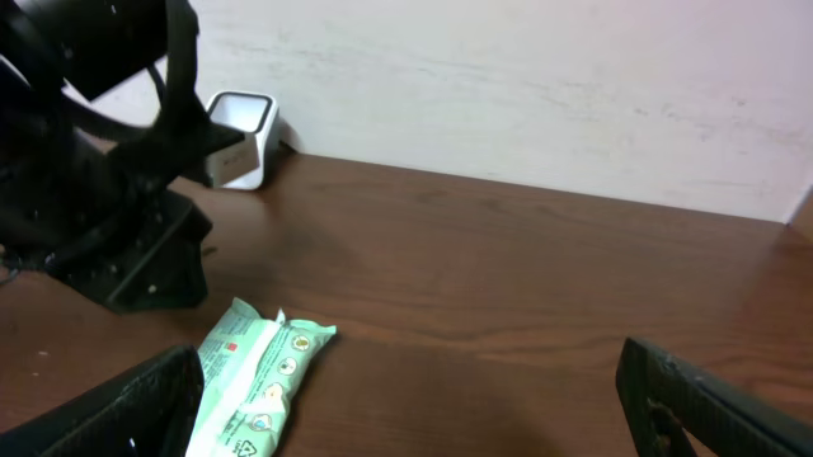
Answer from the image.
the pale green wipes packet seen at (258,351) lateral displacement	9 centimetres left
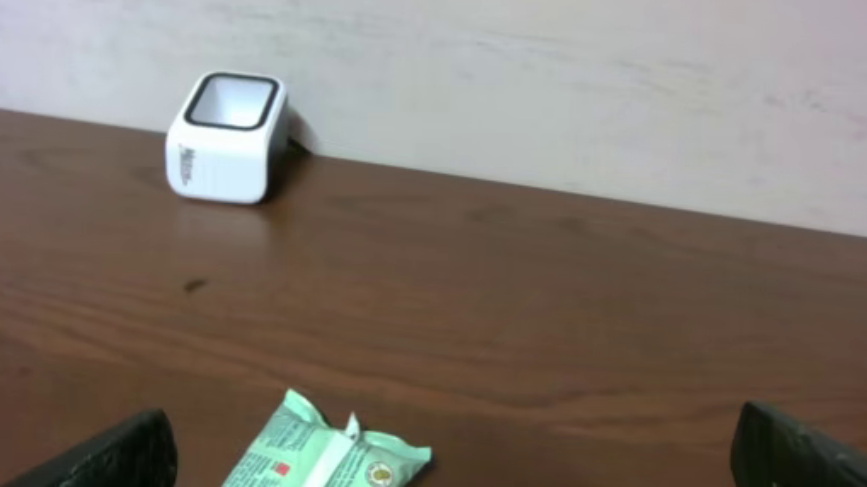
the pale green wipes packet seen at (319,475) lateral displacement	5 centimetres left
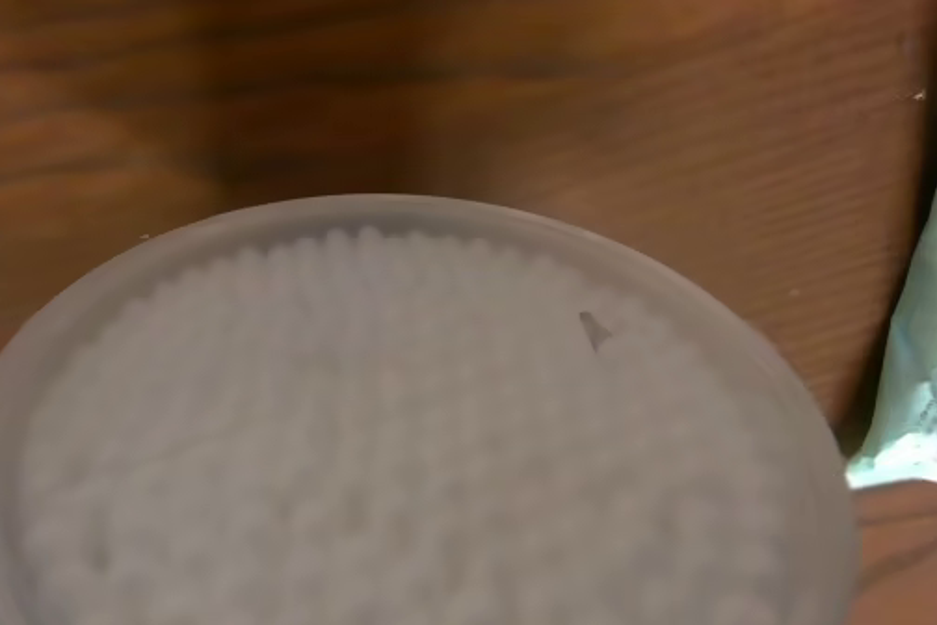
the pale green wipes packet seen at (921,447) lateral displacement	15 centimetres right
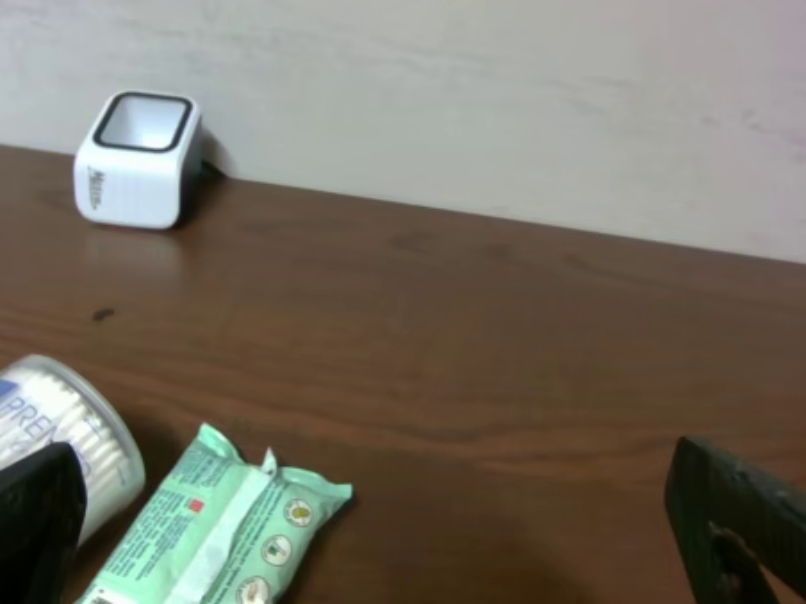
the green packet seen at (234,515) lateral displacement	6 centimetres left
